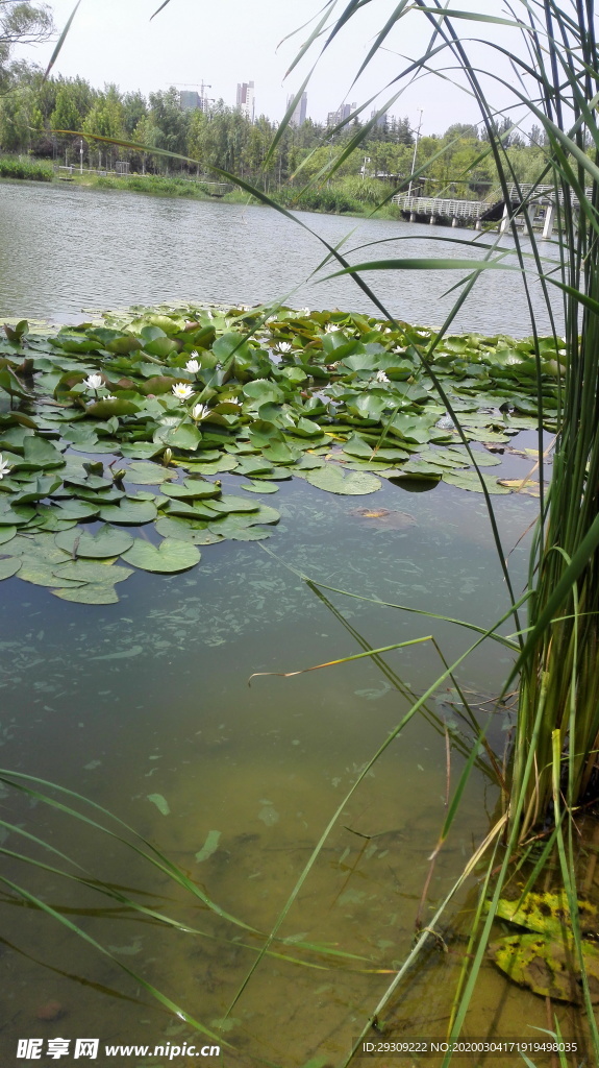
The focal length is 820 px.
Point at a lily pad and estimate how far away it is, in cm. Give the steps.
Location: (163, 555)
Opposite edges: (122, 554), (200, 557)
Size in pixels = sqrt((200 - 122)**2 + (557 - 554)**2) = 78 px
Actual size ~ 19.0 cm
Depth = focal length * actual size / size in pixels = 820 * 19.0 / 78 = 199.7 cm
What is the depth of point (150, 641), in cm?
182.7
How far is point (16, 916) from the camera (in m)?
1.52
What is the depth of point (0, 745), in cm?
165.2
